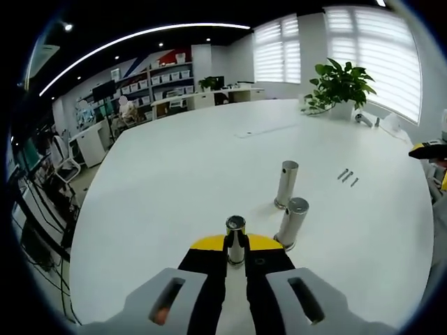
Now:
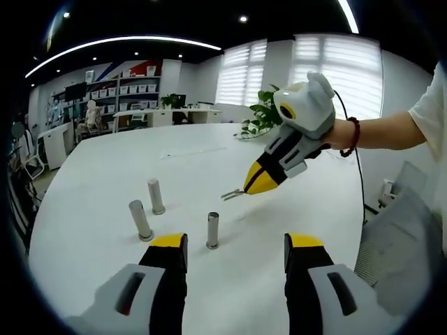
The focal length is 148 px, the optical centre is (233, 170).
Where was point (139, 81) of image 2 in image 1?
[170, 69]
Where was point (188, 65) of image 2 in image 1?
[218, 47]
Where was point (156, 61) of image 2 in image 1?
[183, 49]
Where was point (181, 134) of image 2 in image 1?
[243, 111]
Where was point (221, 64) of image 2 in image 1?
[253, 42]
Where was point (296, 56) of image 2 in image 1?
[330, 29]
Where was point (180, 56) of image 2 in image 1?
[208, 39]
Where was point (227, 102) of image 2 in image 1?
[267, 80]
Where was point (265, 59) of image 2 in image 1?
[299, 34]
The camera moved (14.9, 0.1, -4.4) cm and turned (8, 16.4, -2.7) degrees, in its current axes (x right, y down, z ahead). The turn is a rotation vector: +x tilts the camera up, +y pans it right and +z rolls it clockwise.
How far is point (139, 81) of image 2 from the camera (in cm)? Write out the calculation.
Match in image 1: (170, 69)
Lens distortion: too large to triangulate
Depth by eye ≈ 346.6 cm
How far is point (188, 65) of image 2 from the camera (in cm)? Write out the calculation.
Match in image 1: (218, 47)
Lens distortion: too large to triangulate
Depth by eye ≈ 437.0 cm
